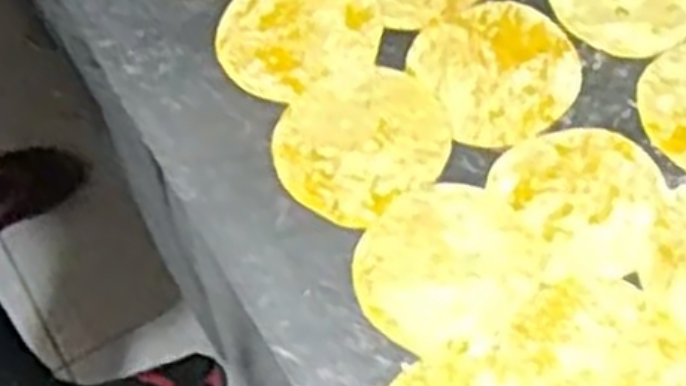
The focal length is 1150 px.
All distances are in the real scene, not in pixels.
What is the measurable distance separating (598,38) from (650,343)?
166mm

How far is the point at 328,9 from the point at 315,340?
0.18m

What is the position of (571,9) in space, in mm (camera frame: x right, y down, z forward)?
(118, -95, 588)

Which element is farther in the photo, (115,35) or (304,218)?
(115,35)

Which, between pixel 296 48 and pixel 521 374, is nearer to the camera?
pixel 521 374

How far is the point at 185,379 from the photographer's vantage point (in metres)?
1.34

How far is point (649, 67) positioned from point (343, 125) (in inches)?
6.18

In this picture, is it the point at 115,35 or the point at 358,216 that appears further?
the point at 115,35

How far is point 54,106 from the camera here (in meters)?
1.44

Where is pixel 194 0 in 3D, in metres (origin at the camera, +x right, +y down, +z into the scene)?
(-0.075, -0.099, 0.609)

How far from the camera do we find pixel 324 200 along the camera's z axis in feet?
1.81

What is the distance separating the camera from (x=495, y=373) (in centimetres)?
50.5

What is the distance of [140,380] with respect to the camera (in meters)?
1.31

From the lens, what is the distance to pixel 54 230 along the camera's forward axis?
4.911 ft

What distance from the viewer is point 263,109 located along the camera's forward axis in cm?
57.6

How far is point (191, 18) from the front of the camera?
605 mm

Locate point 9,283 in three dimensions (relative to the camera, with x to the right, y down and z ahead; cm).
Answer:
(-39.9, 11.0, 146.4)

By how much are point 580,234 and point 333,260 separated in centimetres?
11.6

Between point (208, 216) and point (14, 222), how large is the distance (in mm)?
984

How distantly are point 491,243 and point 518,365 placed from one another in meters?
0.06

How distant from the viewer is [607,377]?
0.50 meters
